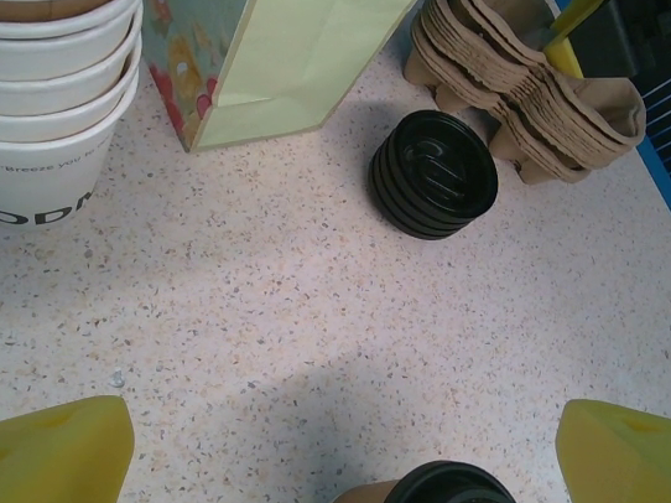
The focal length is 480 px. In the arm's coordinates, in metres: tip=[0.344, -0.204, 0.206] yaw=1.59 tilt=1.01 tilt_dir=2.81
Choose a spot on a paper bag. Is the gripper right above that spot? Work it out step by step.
Paper bag: pixel (260, 36)
Where the gripper would land: (165, 455)
Error right in the picture ≈ -0.004 m
Error up in the picture ≈ 0.188 m
Picture right, in the arm's axes = (cos(yaw), sin(yaw)) = (cos(1.59), sin(1.59)) = (-0.019, 1.000)
Picture up, in the arm's axes = (-sin(yaw), cos(yaw)) = (-1.000, -0.019)
Move = error right × picture right + error up × picture up = -0.004 × (-0.019, 1.000) + 0.188 × (-1.000, -0.019) = (-0.188, -0.008) m
New position = tip + move = (0.344, -0.204) + (-0.188, -0.008) = (0.156, -0.212) m
Distance to move = √((-0.188)² + (-0.008)²) = 0.188 m
Lined up (within 0.02 m)? 0.188 ≥ 0.02, so no
